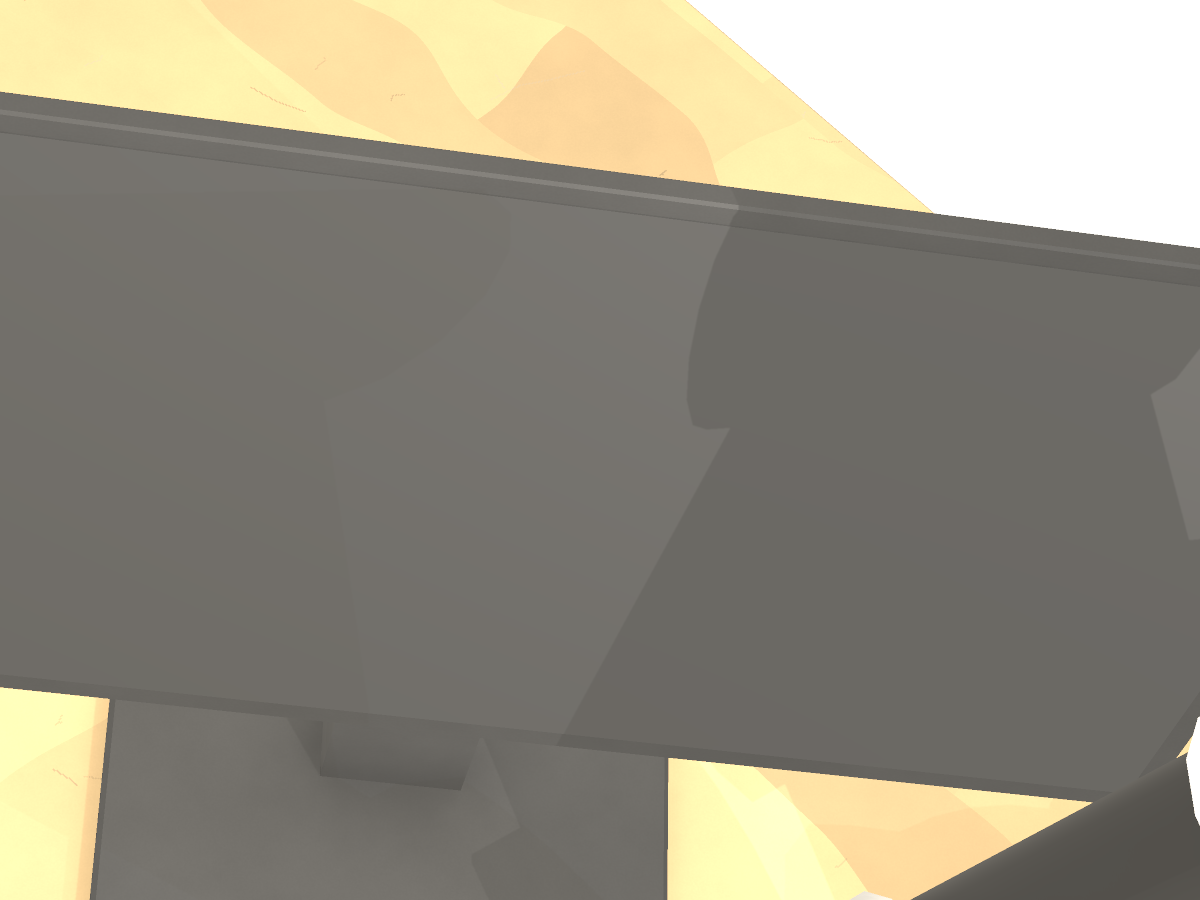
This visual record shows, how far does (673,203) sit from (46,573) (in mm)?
306

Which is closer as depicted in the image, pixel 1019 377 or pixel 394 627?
pixel 1019 377

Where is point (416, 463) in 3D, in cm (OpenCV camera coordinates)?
(-6.0, 0.4, 118.9)

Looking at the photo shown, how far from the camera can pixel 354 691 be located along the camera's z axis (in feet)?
4.340

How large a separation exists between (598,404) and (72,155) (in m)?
0.199

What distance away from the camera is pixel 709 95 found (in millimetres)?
1627

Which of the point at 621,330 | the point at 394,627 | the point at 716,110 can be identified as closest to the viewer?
the point at 621,330

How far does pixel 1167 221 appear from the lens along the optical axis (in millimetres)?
2651

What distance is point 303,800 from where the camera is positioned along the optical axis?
4.580ft

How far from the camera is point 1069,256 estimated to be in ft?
3.559

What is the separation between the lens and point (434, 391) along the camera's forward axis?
115.2 cm

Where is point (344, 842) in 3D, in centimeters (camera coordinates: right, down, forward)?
(-9.7, 15.0, 139.0)

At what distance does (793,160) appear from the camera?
1.617 m

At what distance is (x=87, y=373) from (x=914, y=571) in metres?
0.293

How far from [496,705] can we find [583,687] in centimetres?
3.5

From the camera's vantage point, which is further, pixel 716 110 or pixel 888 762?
pixel 716 110

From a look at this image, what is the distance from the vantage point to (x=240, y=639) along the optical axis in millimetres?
1291

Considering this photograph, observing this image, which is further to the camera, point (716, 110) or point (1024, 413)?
point (716, 110)

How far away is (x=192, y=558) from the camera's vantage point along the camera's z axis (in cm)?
124.4

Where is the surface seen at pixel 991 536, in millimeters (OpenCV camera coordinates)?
(131, 29, 1222)

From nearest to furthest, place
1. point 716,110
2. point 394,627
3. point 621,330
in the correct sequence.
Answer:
1. point 621,330
2. point 394,627
3. point 716,110

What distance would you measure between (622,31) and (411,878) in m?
0.438

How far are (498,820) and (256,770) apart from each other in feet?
0.312
